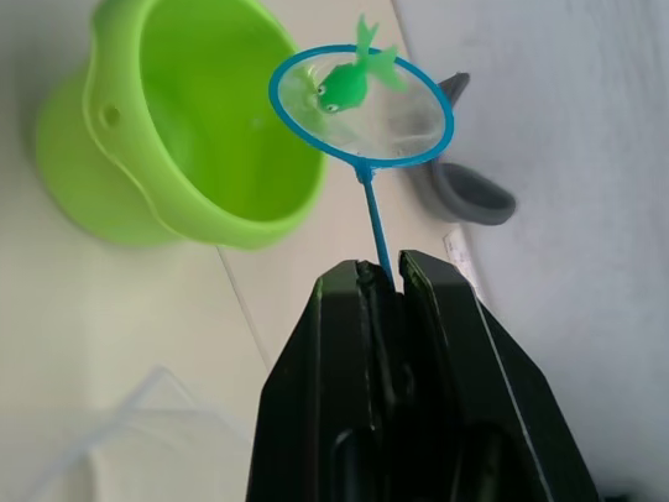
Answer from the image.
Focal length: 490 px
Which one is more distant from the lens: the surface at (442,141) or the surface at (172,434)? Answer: The surface at (172,434)
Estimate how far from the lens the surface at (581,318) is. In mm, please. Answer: 703 mm
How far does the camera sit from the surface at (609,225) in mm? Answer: 633 mm
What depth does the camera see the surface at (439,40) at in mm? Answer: 646 mm
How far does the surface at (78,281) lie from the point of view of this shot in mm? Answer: 243 mm
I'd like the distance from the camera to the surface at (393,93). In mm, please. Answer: 201 mm
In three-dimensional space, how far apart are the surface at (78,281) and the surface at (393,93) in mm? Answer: 176 mm
